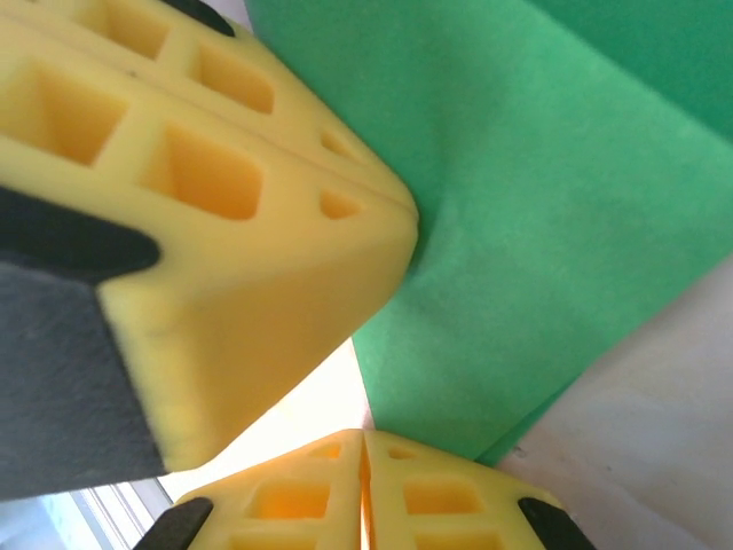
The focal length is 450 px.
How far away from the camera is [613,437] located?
6.3 centimetres

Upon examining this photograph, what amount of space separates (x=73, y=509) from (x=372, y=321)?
24.6cm

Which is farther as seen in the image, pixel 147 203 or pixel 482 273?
pixel 482 273

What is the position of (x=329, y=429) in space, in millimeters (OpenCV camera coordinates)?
(-8, 33, 99)

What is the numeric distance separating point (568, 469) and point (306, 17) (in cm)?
8.2

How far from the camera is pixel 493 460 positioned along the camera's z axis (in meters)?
0.07

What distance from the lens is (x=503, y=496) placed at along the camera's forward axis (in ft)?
0.21

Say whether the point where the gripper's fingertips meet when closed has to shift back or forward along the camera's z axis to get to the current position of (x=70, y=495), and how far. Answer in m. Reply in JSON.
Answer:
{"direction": "forward", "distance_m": 0.143}

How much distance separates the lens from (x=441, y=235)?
0.228ft

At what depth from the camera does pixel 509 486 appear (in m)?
0.07

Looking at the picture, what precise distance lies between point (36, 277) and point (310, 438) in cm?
8.2

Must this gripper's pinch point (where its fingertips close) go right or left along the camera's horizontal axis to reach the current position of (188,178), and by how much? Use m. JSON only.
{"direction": "left", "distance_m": 0.020}

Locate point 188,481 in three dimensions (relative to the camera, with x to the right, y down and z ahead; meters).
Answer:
(-0.060, 0.068, 0.150)

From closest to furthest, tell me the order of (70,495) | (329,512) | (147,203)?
1. (147,203)
2. (329,512)
3. (70,495)

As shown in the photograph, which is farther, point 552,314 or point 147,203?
point 552,314

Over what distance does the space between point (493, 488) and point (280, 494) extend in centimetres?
3.3

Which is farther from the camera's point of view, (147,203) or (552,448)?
(552,448)

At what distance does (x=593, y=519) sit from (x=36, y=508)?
1.095 ft

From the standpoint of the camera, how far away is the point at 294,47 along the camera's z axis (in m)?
0.08

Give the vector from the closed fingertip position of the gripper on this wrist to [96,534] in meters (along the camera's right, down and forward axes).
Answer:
(-0.137, 0.093, 0.131)

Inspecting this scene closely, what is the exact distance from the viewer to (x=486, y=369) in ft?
0.23

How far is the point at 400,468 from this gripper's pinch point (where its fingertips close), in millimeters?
22

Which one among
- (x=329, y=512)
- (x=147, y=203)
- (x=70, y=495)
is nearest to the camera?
(x=147, y=203)

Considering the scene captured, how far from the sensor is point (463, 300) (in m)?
0.07

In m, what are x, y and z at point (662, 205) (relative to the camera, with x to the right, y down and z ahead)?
(0.034, -0.009, 0.052)

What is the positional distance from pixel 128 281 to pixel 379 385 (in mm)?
59

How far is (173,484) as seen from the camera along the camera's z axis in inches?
6.19
